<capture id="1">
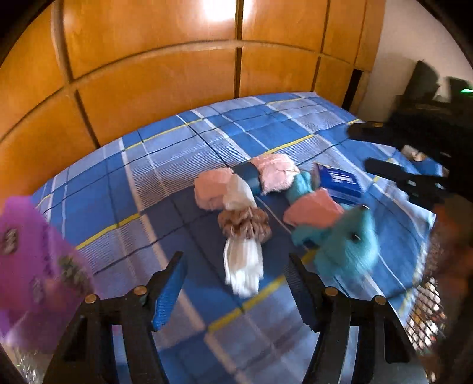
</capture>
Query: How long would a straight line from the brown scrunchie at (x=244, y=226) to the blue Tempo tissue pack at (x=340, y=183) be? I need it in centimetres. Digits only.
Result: 14.8
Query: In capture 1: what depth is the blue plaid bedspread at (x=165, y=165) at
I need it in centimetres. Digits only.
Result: 25.5
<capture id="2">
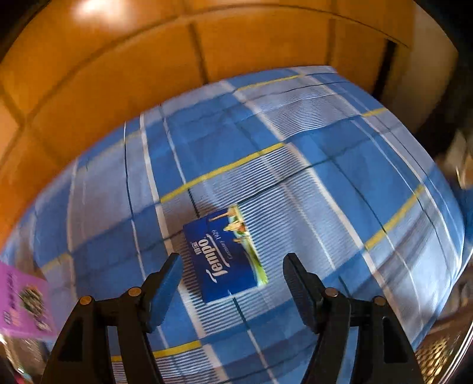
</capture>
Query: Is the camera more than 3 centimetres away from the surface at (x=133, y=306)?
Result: Yes.
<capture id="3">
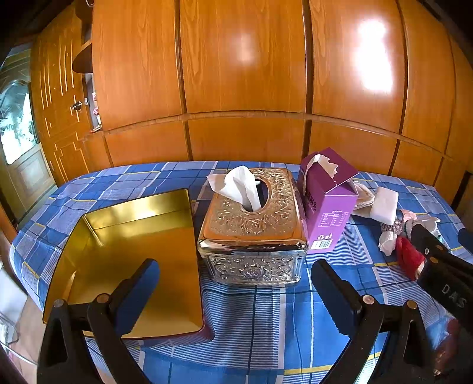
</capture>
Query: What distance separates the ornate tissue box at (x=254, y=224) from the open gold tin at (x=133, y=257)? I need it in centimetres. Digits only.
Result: 23.2
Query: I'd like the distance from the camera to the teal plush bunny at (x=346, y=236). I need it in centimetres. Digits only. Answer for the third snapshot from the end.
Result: 13.9
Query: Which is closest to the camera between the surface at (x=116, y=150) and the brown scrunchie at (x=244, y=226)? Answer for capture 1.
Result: brown scrunchie at (x=244, y=226)
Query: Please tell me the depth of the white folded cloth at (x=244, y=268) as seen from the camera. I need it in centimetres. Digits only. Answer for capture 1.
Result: 16.0
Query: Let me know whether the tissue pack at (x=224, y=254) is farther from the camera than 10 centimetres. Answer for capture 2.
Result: Yes.
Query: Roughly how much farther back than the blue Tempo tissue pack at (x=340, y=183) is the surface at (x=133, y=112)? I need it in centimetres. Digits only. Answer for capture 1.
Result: 9.7
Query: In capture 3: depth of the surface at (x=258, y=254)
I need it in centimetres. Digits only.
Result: 17.5
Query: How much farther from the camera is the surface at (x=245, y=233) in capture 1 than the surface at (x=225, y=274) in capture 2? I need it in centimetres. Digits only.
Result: 3.5
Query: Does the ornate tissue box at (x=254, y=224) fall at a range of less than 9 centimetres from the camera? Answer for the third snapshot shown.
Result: No.
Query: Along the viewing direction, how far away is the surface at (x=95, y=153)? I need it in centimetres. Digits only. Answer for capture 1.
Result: 27.6
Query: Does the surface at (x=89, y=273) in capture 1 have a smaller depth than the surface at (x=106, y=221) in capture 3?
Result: Yes.
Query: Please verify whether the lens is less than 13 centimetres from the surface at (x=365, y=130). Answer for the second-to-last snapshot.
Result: No.
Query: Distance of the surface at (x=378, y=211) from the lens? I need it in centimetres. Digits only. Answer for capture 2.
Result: 15.8
